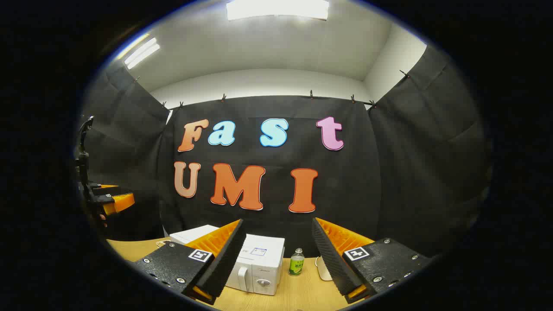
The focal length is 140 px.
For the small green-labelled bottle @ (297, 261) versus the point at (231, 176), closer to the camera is the small green-labelled bottle @ (297, 261).
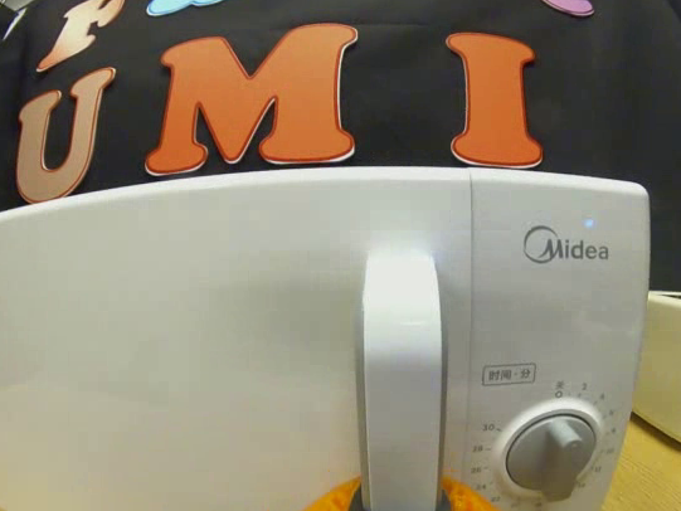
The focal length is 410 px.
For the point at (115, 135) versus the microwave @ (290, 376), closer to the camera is the microwave @ (290, 376).
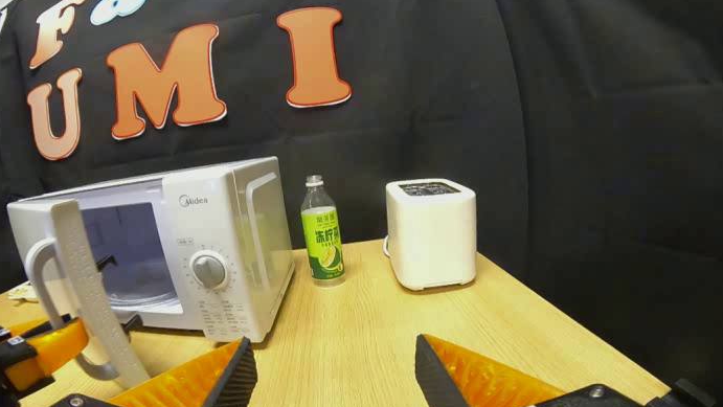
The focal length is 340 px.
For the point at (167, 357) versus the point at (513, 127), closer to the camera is the point at (167, 357).
